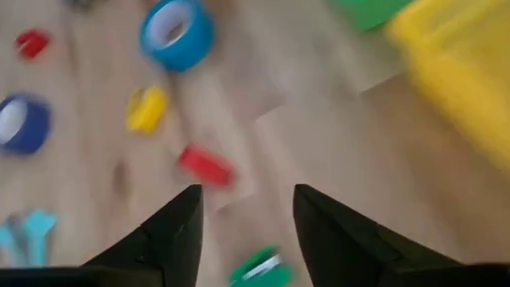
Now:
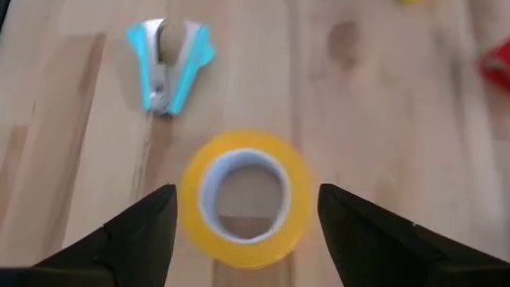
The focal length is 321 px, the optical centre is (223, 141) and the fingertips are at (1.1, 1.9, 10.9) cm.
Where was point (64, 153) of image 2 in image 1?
out of view
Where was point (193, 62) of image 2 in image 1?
[38, 236]
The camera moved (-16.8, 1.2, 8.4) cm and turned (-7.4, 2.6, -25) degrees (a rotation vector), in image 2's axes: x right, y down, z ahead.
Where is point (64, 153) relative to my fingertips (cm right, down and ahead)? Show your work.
Match in image 1: out of view, so can't triangulate
Estimated depth ≈ 20.3 cm
Right of the camera = (x - centre x) * depth / focal length = (64 - 223) * 20.3 / 321 = -10.1 cm
Down from the camera = (y - centre y) * depth / focal length = (153 - 141) * 20.3 / 321 = 0.8 cm
From the fingertips = (right, down, depth) - fingertips = (-10.1, 0.8, 20.3) - (1.1, 1.9, 10.9) = (-11.2, -1.1, 9.4) cm
Would the fingertips close on that exact spot? no
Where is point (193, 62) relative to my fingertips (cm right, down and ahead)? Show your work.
Match in image 1: (38, 236)
Lens distortion: small
Corrected for the turn = (38, 236) rotated by (7.4, -2.6, 25) degrees = (6, 105)
Shift in x = 6 - 193 = -187 px
Pixels from centre = 6 - 223 = -217 px
Depth = (focal length * move right - pixels from centre * move ahead) / shift = (321 * (-16.8) - (-217) * 8.4) / (-187) = (-5392.8 - (-1822.8)) / (-187) = -3570 / (-187) = 19.1 cm
Right of the camera = (x - centre x) * depth / focal length = (193 - 223) * 19.1 / 321 = -1.8 cm
Down from the camera = (y - centre y) * depth / focal length = (62 - 141) * 19.1 / 321 = -4.7 cm
From the fingertips = (right, down, depth) - fingertips = (-1.8, -4.7, 19.1) - (1.1, 1.9, 10.9) = (-2.9, -6.6, 8.2) cm
Would the fingertips close on that exact spot? no
